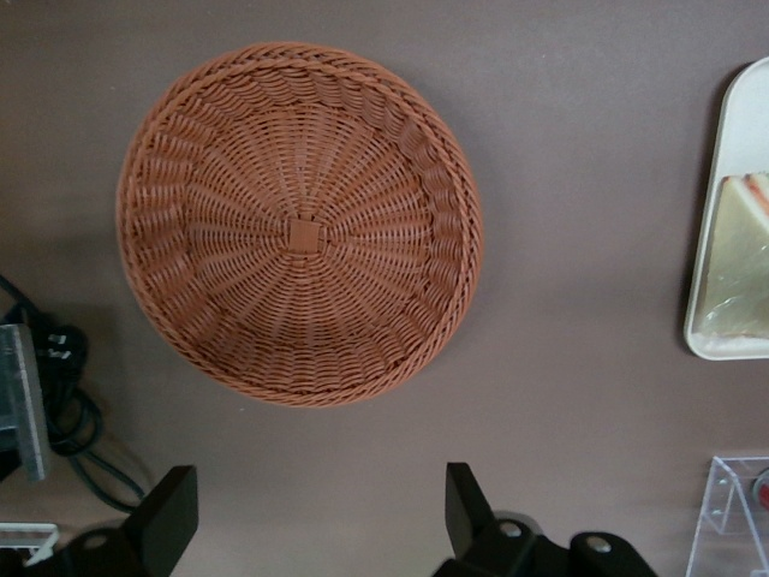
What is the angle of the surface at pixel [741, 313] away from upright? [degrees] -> 84
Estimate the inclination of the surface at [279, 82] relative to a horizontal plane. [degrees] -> 60
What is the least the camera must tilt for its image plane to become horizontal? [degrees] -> 18
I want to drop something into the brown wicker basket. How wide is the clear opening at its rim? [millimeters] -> 273
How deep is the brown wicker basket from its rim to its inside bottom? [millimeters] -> 44
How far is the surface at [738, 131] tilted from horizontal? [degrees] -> 2
